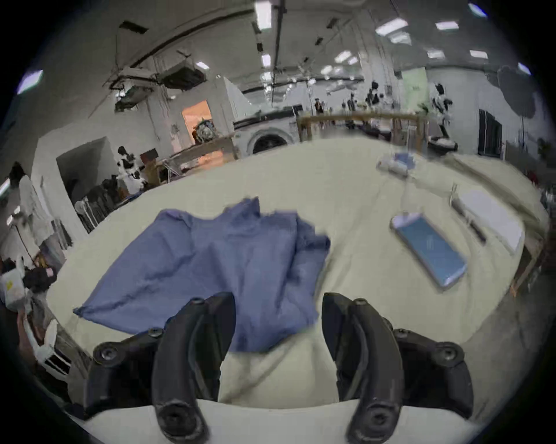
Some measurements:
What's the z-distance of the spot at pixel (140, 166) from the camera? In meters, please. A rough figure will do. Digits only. 3.9
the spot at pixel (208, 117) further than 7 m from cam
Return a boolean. false
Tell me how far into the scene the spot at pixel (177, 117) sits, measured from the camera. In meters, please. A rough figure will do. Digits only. 4.8
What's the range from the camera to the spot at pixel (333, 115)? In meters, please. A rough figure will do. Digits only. 1.3
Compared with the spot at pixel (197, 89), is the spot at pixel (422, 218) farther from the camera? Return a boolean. false
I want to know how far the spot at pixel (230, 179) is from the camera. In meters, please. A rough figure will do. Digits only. 0.7
